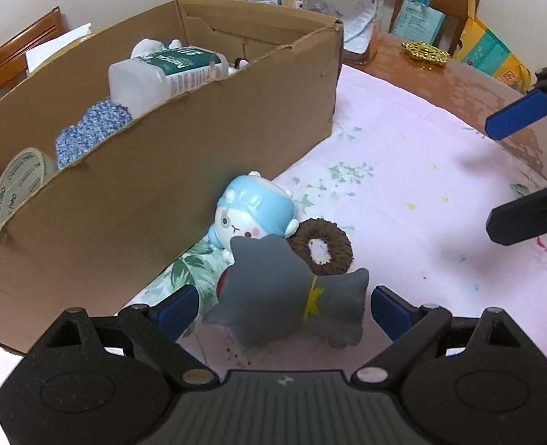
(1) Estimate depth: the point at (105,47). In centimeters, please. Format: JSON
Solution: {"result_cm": 22.8}
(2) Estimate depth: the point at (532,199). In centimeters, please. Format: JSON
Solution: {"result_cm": 7.7}
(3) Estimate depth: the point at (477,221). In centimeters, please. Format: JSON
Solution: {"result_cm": 18.7}
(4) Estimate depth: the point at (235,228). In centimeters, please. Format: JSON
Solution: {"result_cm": 15.7}
